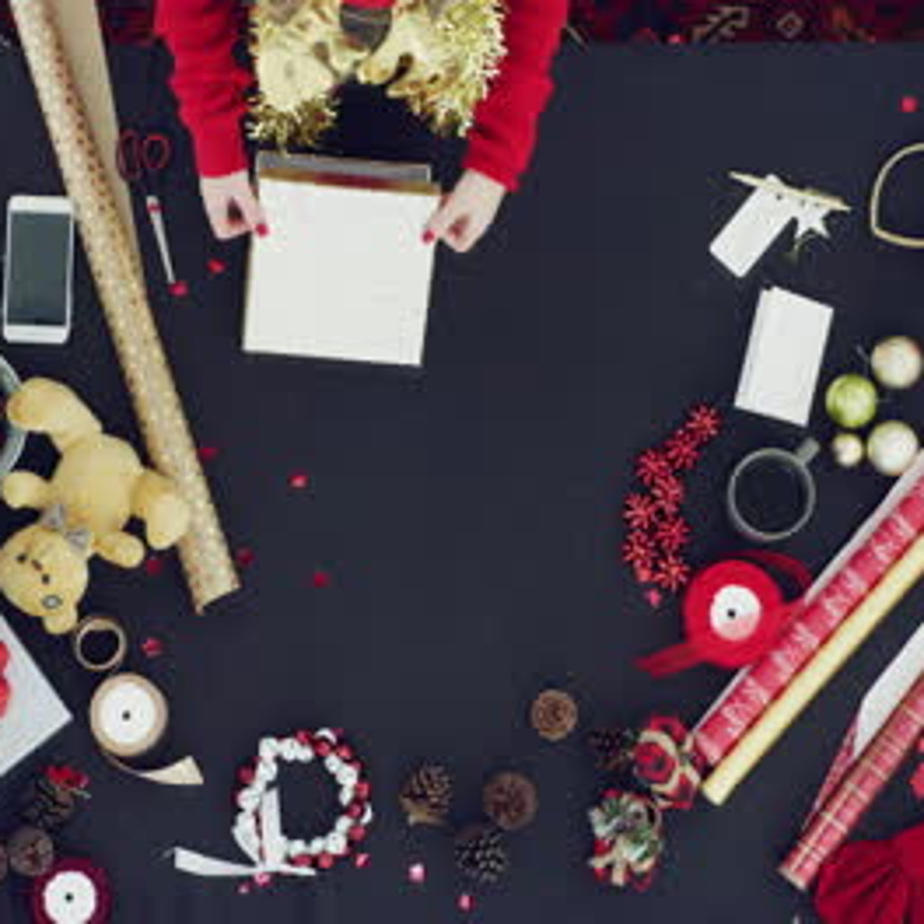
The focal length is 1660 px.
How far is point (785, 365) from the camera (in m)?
1.716
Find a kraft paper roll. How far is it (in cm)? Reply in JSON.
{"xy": [918, 558], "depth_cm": 168.3}
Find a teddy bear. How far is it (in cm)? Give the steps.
Location: (75, 509)
Opposite edges: (54, 631), (82, 400)
Size in pixels = √((82 - 54)² + (631 - 400)²) = 233 px
True size ≈ 22.4 cm
Depth = focal length · true size / size in pixels = 1660 · 22.4 / 233 = 159.6 cm
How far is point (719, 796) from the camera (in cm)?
166.7
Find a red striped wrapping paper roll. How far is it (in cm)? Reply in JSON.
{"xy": [908, 519], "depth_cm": 168.6}
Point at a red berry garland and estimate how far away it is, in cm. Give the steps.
Location: (663, 505)
Opposite edges: (649, 593), (694, 407)
Size in pixels = √((694 - 649)² + (593 - 407)²) = 191 px
True size ≈ 19.5 cm
Depth = focal length · true size / size in pixels = 1660 · 19.5 / 191 = 169.5 cm
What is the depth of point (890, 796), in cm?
169.4
